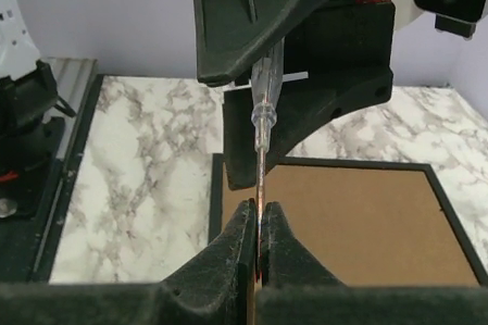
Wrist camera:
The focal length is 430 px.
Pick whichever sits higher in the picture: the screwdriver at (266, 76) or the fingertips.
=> The screwdriver at (266, 76).
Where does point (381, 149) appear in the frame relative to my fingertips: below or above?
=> Above.
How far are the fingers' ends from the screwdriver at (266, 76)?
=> 0.060 meters.
